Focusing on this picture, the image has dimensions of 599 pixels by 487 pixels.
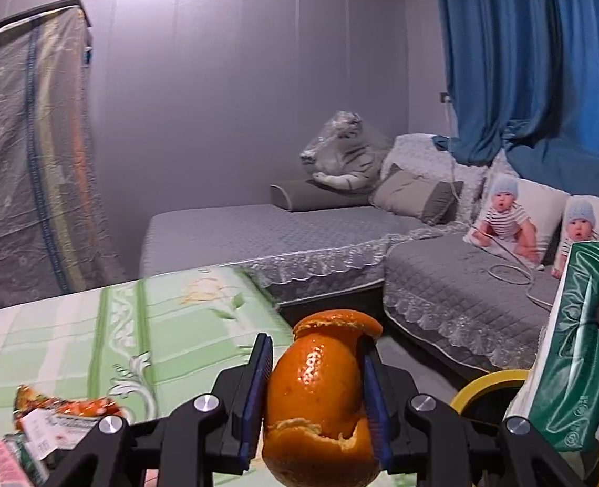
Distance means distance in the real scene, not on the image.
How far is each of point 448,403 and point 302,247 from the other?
2.626 ft

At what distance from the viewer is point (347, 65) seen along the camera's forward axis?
206.1 centimetres

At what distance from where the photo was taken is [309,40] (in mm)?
1893

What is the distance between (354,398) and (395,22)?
9.362 ft

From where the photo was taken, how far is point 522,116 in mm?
1405

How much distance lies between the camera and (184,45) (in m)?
1.587

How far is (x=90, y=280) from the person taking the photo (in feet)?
4.107

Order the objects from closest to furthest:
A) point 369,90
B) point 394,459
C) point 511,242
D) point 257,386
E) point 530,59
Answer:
point 394,459 → point 257,386 → point 511,242 → point 530,59 → point 369,90

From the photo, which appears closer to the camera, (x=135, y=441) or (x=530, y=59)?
(x=135, y=441)

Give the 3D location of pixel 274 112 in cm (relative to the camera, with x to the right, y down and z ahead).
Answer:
(-16.5, -83.9, 194.6)

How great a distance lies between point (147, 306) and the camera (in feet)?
1.797

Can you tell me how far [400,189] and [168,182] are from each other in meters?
1.375

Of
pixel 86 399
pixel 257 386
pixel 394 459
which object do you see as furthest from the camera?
pixel 86 399

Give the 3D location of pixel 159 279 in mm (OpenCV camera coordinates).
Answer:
(-303, 74, 652)

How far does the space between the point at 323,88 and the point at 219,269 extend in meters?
1.764

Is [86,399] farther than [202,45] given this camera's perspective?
No

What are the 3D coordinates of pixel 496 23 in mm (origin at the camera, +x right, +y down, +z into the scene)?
(1163, -1368, 1346)

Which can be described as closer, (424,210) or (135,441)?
(135,441)

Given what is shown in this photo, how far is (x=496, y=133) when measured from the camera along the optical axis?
148.9cm

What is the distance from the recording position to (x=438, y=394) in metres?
1.005

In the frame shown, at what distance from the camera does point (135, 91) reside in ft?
5.086

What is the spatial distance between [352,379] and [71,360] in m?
0.494

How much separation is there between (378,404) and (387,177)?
80.98 inches
